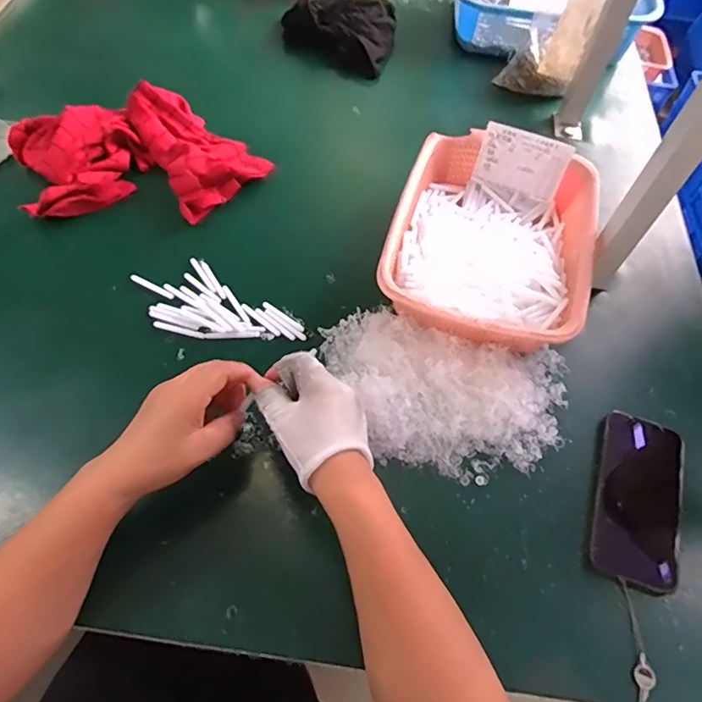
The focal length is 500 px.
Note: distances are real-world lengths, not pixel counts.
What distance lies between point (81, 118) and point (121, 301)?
27.1 cm

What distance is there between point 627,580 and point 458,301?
0.995 feet

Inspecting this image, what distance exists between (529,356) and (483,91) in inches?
21.05

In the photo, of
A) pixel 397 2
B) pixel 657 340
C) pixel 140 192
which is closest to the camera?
pixel 657 340

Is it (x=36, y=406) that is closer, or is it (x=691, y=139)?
(x=691, y=139)

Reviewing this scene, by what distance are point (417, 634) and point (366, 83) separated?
795 millimetres

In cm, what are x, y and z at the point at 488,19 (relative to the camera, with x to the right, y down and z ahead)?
(22.3, -53.9, 82.4)

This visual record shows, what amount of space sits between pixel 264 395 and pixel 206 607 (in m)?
0.190

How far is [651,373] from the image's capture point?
1.898 feet

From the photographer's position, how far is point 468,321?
50.0 centimetres

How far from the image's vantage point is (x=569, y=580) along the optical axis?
44.4 cm

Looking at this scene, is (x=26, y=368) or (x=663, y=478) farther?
(x=26, y=368)

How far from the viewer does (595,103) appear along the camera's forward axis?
32.30 inches

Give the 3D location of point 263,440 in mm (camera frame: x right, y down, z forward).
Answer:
(-86, 89, 499)

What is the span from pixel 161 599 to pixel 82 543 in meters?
0.088

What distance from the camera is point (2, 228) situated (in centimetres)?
63.4

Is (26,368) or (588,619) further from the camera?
(26,368)

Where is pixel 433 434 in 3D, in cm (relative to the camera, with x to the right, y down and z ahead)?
(8.1, 8.2, 49.3)

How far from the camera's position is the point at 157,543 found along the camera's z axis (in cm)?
44.8

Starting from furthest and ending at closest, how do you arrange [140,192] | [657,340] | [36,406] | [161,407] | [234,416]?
1. [140,192]
2. [657,340]
3. [36,406]
4. [234,416]
5. [161,407]

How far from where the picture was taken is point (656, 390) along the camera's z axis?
1.853ft

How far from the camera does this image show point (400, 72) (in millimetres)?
858

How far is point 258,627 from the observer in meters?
0.426
